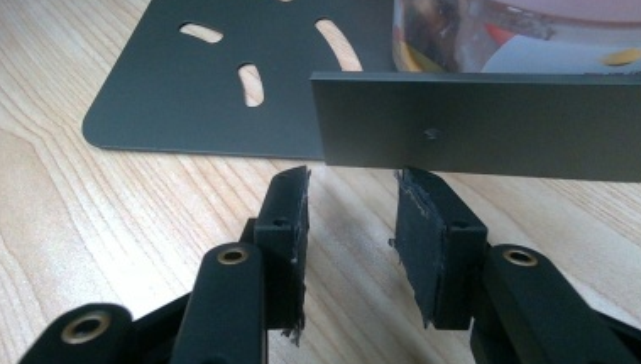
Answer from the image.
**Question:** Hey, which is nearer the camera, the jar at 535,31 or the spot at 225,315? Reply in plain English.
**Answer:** It looks like the spot at 225,315 is nearer.

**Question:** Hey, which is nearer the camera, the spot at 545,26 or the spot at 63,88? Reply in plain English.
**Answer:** It looks like the spot at 545,26 is nearer.

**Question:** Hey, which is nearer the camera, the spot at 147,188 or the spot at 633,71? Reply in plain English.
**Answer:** It looks like the spot at 633,71 is nearer.

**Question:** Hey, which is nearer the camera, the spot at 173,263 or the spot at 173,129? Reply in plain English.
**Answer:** It looks like the spot at 173,263 is nearer.

